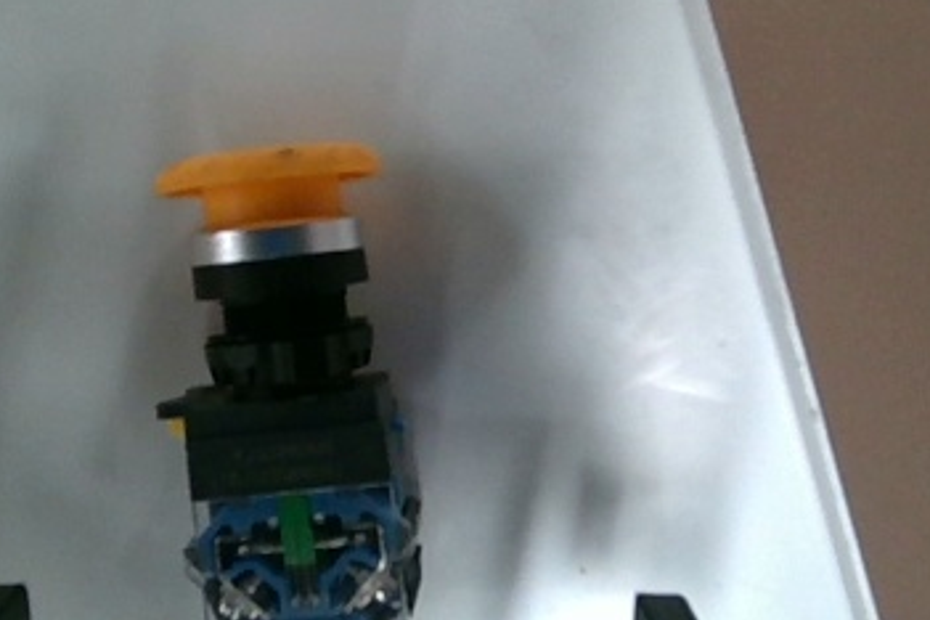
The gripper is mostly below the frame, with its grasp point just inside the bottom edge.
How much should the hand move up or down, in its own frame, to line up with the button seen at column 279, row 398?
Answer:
Up: 3.5 cm
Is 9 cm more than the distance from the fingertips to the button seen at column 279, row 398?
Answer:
Yes
